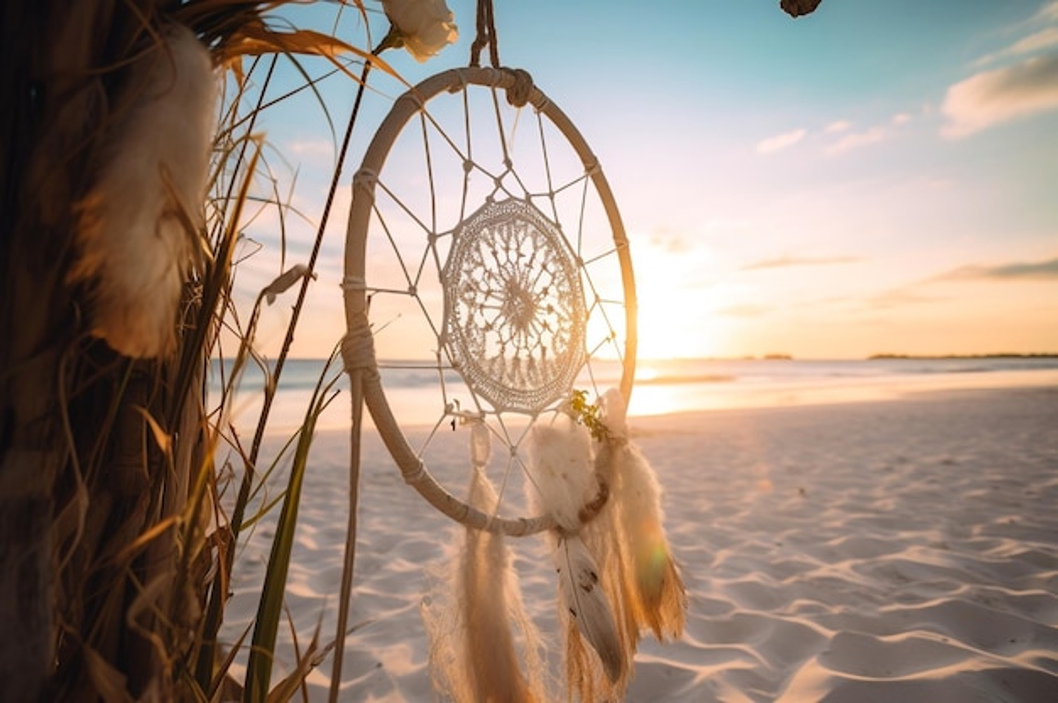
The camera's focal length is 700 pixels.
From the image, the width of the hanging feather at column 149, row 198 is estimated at 5.7 centimetres.
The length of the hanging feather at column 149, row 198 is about 17.0 centimetres.
